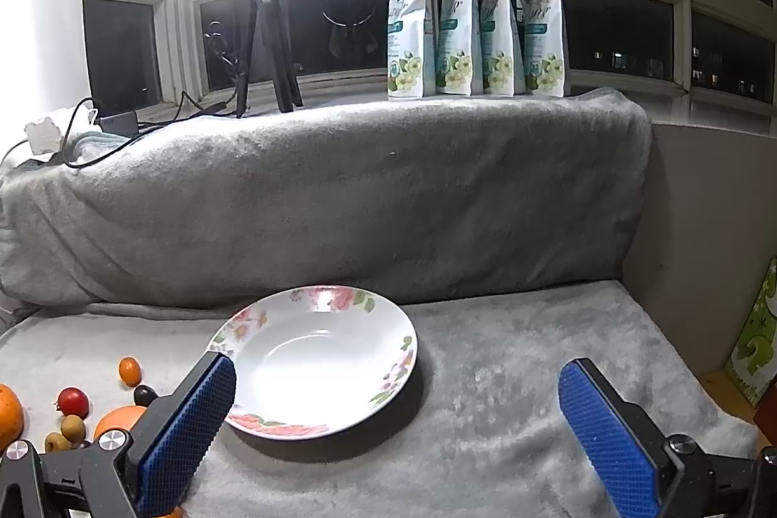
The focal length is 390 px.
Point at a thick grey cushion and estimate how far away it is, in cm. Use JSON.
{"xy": [428, 200], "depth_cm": 35.4}
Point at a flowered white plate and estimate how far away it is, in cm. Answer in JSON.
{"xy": [319, 357], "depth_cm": 33.0}
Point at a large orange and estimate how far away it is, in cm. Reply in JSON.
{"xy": [122, 418], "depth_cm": 20.9}
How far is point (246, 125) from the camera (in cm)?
33.3
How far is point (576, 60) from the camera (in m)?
1.007
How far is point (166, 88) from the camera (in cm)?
92.9
